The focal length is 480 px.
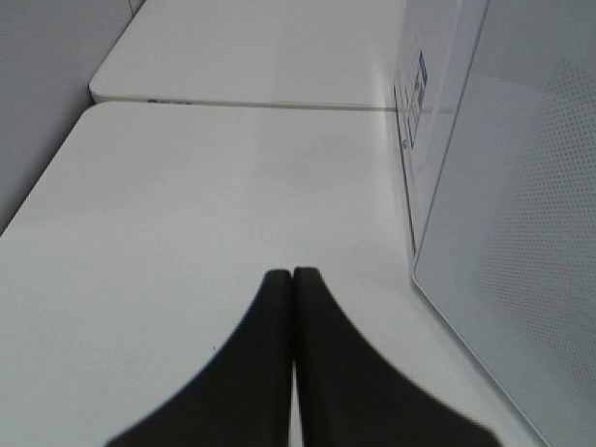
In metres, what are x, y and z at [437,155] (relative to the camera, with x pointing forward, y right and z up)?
(0.291, 0.085, 0.042)

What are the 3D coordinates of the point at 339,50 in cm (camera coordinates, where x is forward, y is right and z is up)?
(61.5, 5.3, 22.5)

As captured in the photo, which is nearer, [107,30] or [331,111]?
[331,111]

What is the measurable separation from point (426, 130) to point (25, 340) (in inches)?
12.37

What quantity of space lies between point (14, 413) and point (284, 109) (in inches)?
14.51

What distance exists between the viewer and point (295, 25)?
0.67 m

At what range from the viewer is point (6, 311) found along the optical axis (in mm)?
350

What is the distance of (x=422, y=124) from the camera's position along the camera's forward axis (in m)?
0.36

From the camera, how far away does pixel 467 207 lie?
273 millimetres

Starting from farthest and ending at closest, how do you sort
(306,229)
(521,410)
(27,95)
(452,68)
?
(27,95), (306,229), (521,410), (452,68)

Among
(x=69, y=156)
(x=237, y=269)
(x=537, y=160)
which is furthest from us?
(x=69, y=156)

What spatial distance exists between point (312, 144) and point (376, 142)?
65 mm

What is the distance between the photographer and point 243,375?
75mm

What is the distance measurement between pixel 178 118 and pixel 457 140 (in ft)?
1.12

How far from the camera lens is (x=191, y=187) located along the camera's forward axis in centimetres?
44.0

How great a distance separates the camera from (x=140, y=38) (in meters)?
0.64

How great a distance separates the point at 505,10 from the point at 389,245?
0.21 metres

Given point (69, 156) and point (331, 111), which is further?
point (331, 111)

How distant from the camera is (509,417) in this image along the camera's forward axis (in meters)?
0.30

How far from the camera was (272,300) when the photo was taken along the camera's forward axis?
0.329ft

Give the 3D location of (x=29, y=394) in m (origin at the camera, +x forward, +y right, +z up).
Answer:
(0.308, -0.170, -0.108)

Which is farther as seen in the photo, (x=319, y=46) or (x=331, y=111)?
(x=319, y=46)

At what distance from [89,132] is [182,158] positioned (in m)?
0.11
